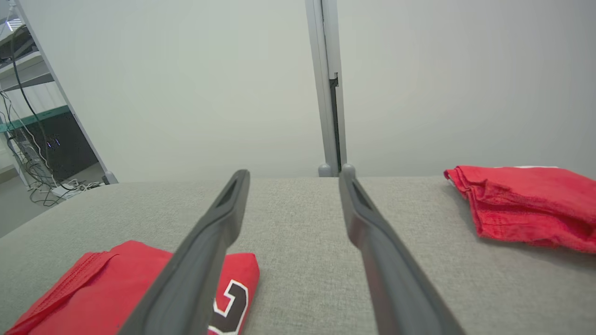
Which is nearest the camera out of the spot at pixel <132, 154> and the spot at pixel <353, 125>?
=> the spot at pixel <353, 125>
Which is nearest the camera out of the spot at pixel <95, 132> and the spot at pixel <242, 160>?
=> the spot at pixel <242, 160>
Which is nearest the camera out of the spot at pixel <265, 238> and the spot at pixel <308, 154>?
=> the spot at pixel <265, 238>
